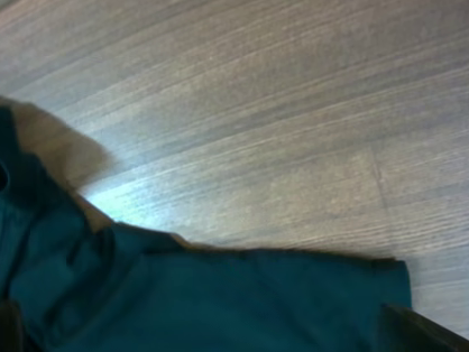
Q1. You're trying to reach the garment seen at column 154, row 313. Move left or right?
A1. Left

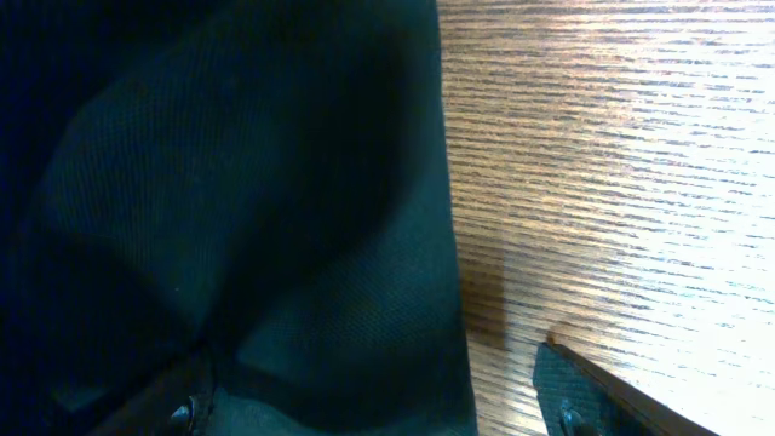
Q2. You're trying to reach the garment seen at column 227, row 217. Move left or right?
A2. Left

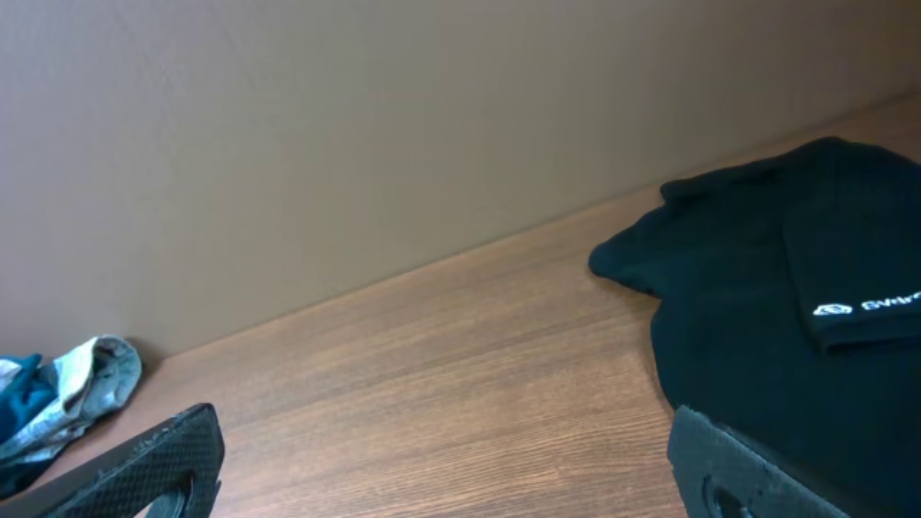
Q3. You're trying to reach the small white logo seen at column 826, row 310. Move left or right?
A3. Right

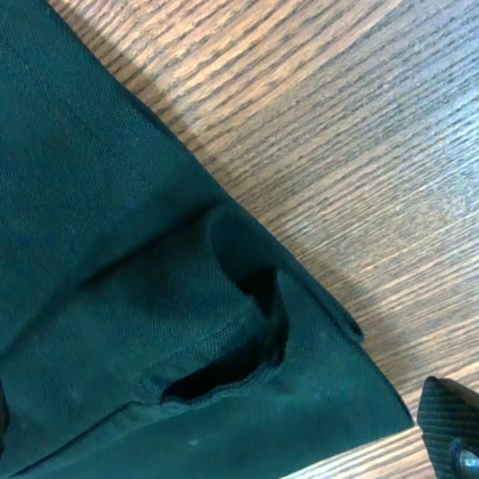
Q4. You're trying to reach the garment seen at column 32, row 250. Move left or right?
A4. Left

